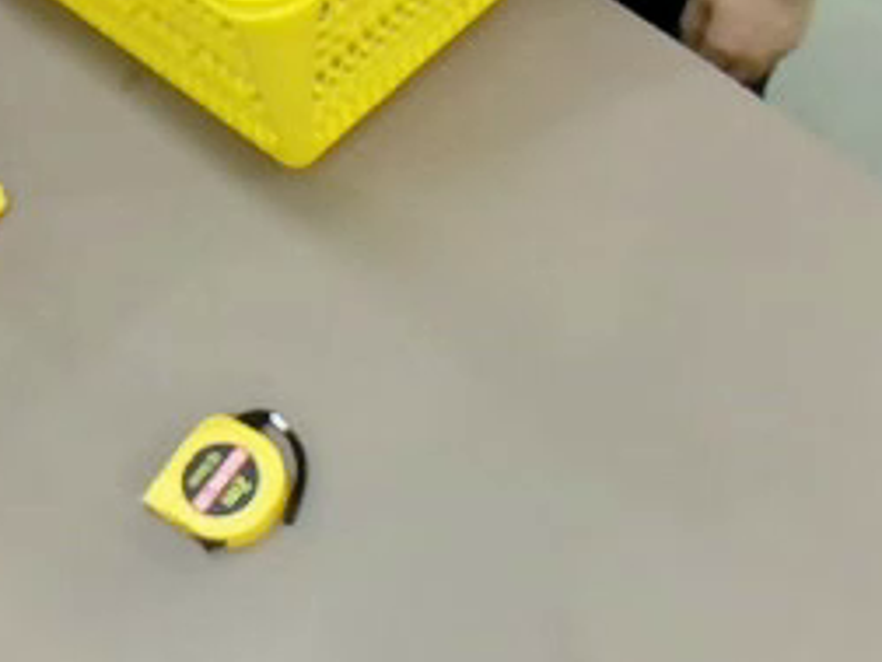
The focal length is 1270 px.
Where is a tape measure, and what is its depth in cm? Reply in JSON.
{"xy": [236, 481], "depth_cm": 61.1}
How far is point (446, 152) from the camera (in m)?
0.70
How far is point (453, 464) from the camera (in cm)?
63.0
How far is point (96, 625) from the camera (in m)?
0.61
